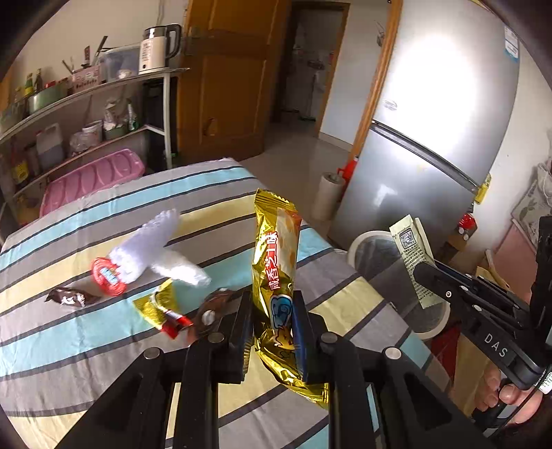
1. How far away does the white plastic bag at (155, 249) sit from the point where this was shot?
Roughly 19.6 centimetres.
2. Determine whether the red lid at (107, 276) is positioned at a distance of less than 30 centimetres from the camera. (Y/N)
Y.
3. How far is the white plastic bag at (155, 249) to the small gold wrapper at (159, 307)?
Roughly 6.4 centimetres.
